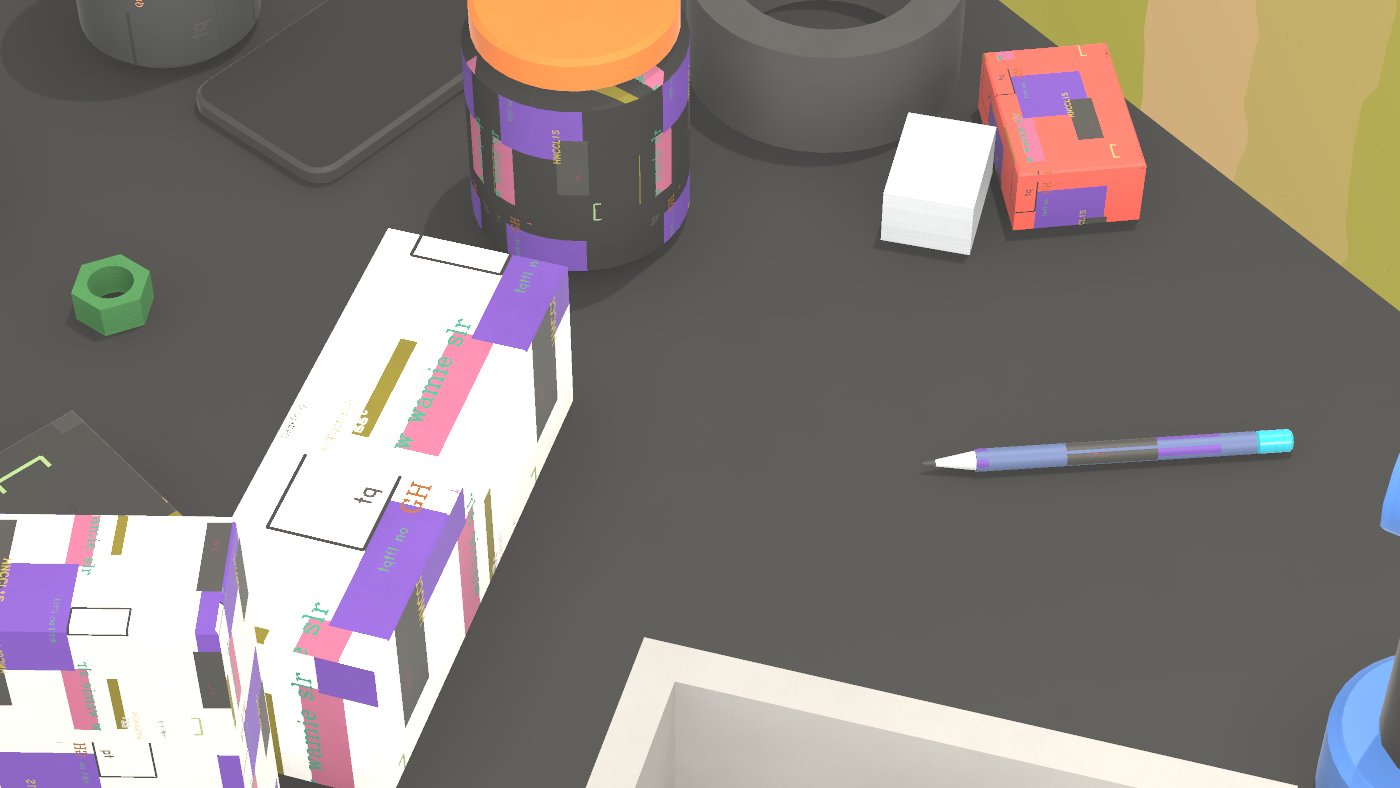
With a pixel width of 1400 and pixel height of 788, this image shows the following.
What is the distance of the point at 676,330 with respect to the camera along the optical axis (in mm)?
1162

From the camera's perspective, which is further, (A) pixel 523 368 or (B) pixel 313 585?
(A) pixel 523 368

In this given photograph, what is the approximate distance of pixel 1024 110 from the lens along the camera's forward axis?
1202 mm

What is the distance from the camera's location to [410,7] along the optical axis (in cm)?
127.6

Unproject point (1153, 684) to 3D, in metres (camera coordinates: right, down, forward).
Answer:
(0.150, 0.096, 1.049)

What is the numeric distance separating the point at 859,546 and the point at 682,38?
19.7cm

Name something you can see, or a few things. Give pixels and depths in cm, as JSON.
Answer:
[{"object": "nut", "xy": [108, 282], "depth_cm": 117.1}, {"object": "box", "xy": [398, 496], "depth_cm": 101.5}]

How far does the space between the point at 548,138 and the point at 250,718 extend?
0.324m

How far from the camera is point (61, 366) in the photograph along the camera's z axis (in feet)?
3.771

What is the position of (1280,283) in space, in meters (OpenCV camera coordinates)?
(0.216, -0.041, 1.180)

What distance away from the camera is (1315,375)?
3.763ft

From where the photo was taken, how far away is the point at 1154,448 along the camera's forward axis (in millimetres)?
1112

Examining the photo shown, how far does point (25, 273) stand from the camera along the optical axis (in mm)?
1182

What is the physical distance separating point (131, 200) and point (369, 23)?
12.7 cm

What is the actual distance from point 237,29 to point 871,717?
1.514ft

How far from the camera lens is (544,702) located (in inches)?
41.09

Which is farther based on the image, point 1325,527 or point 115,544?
point 1325,527

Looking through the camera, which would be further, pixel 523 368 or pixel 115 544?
pixel 523 368
